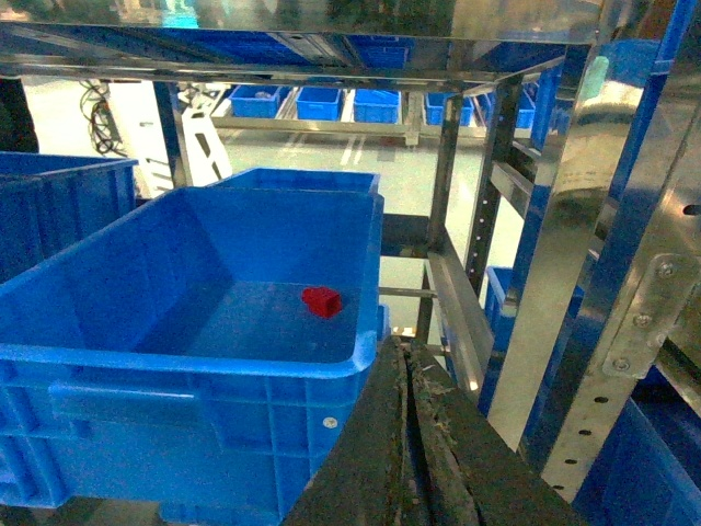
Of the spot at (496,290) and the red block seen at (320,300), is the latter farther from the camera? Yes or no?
No.
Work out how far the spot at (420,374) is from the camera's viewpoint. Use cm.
8.4 centimetres or so.
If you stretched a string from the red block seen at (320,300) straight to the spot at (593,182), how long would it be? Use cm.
I'd say 43.1 centimetres.
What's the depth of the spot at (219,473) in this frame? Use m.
Somewhere near 0.334 metres.
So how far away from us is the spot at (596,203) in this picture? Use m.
Somewhere near 0.275 metres.
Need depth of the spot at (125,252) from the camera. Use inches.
Somewhere near 21.1 inches.
